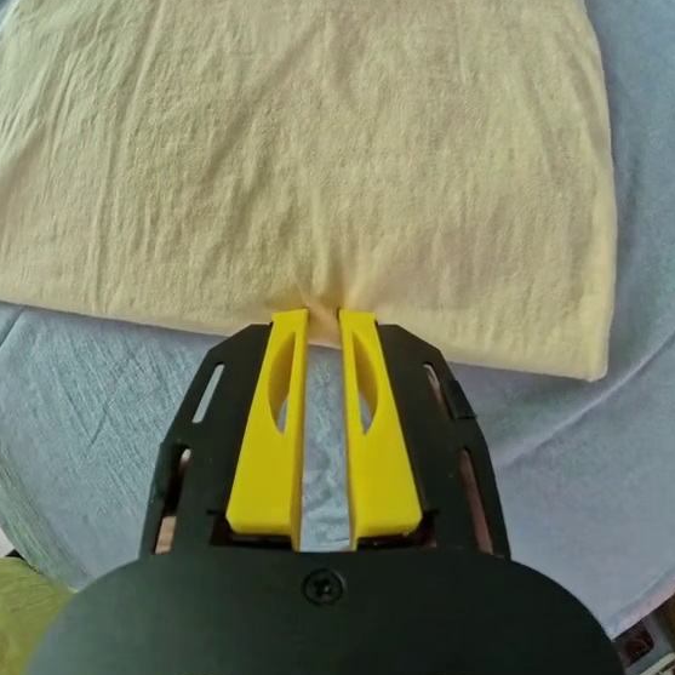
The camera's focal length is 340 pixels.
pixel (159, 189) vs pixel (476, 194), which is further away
pixel (159, 189)
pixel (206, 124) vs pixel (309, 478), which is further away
pixel (309, 478)
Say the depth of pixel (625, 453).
16 centimeters
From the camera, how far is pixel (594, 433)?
16 centimeters
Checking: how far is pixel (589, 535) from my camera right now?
17 centimeters
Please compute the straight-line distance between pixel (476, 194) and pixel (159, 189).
16 centimeters
